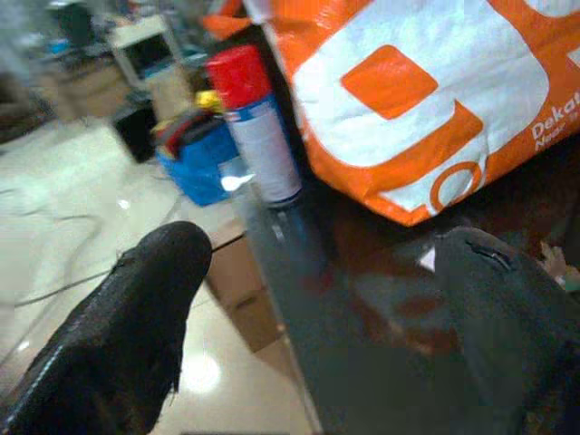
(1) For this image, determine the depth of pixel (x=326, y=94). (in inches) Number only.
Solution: 12.8
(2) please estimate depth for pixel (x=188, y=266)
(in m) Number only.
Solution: 0.090
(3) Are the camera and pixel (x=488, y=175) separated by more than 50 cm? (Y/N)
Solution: N
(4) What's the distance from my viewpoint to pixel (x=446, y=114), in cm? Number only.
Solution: 32.0
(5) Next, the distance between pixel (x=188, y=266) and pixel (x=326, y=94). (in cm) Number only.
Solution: 27.1
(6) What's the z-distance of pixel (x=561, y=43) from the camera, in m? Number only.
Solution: 0.314
